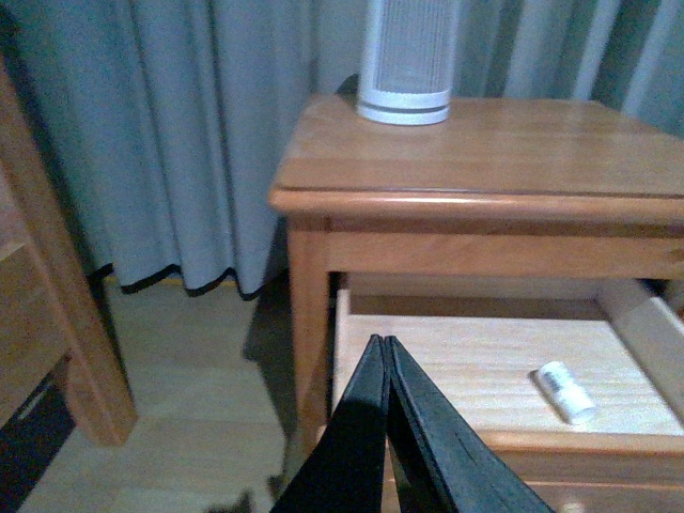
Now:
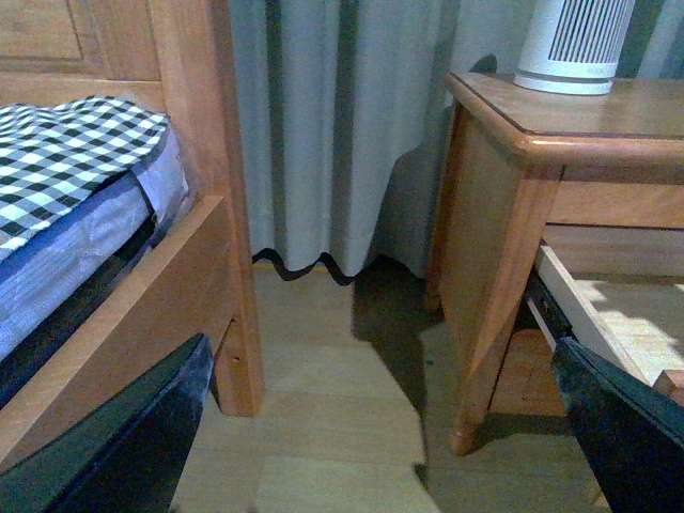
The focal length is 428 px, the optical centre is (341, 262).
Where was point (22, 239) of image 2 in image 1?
out of view
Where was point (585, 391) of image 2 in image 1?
on the gripper
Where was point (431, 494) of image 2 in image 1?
out of view
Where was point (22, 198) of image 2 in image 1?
out of view
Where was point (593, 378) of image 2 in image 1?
on the gripper
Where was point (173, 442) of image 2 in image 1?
on the gripper
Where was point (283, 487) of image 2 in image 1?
out of view
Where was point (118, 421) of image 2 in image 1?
on the gripper
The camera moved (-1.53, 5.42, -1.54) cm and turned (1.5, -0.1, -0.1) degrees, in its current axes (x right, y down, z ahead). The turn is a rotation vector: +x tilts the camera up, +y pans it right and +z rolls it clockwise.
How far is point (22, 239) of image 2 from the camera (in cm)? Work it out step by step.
Same point in image 1: out of view, so can't triangulate
Depth by eye ≈ 22.3 cm
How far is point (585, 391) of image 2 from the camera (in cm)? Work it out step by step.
Same point in image 1: it moves with the camera, so can't triangulate
Depth by eye ≈ 8.8 cm
